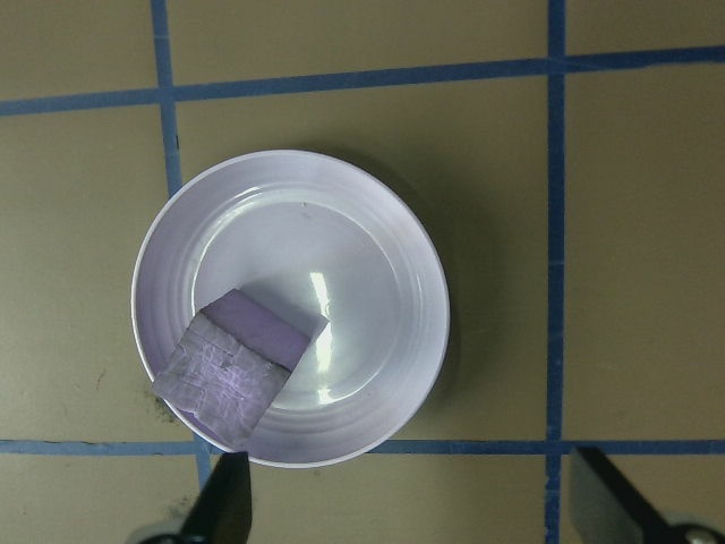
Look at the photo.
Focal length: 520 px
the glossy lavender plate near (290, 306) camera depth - 14 inches
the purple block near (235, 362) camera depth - 12 inches
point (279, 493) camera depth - 15 inches
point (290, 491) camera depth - 15 inches
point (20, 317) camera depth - 15 inches
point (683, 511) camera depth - 13 inches
